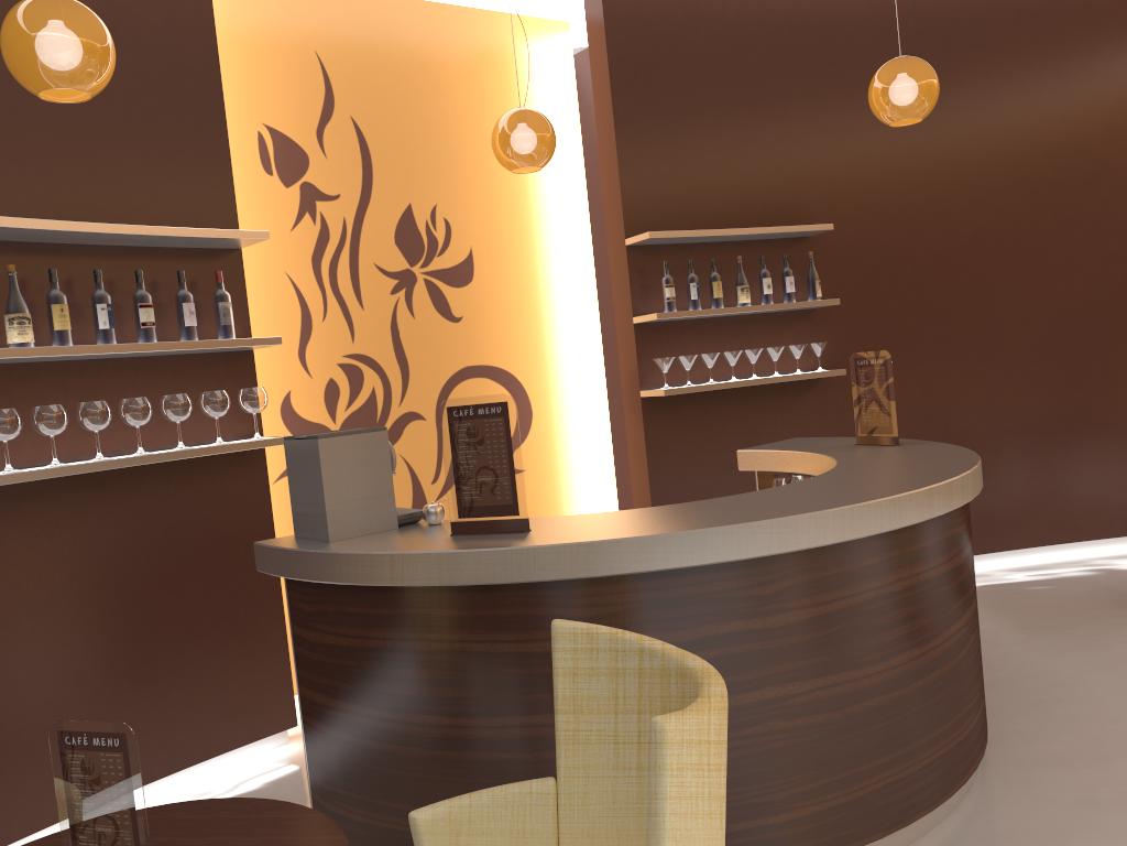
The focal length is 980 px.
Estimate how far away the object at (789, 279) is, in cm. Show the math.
Edge pixels: (786, 255), (789, 302)
Physical span ≈ 28.8 cm
Span in the image = √((789 − 786)² + (302 − 255)²) = 47 px
Depth = focal length × physical span / span in the image = 980 × 28.8 / 47 = 600.5 cm
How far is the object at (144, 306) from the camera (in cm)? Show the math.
Edge pixels: (139, 269), (148, 342)
Physical span ≈ 28.9 cm
Span in the image = √((148 − 139)² + (342 − 269)²) = 74 px
Depth = focal length × physical span / span in the image = 980 × 28.9 / 74 = 382.7 cm
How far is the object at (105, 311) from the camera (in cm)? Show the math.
Edge pixels: (98, 269), (106, 344)
Physical span ≈ 28.9 cm
Span in the image = √((106 − 98)² + (344 − 269)²) = 75 px
Depth = focal length × physical span / span in the image = 980 × 28.9 / 75 = 377.6 cm
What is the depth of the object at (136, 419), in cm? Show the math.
Edge pixels: (128, 397), (141, 454)
Physical span ≈ 22.5 cm
Span in the image = √((141 − 128)² + (454 − 397)²) = 58 px
Depth = focal length × physical span / span in the image = 980 × 22.5 / 58 = 380.2 cm
